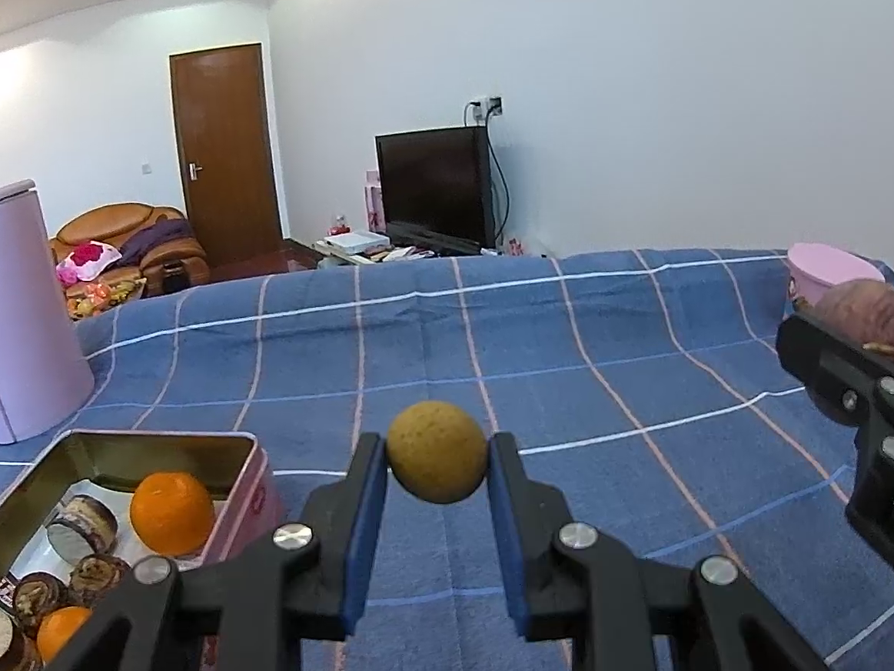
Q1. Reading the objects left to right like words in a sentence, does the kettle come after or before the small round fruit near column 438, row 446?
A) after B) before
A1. B

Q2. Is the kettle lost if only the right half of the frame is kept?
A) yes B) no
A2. A

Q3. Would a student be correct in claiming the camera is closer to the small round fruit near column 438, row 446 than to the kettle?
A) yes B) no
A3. A

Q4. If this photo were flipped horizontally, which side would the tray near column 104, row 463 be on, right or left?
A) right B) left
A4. A

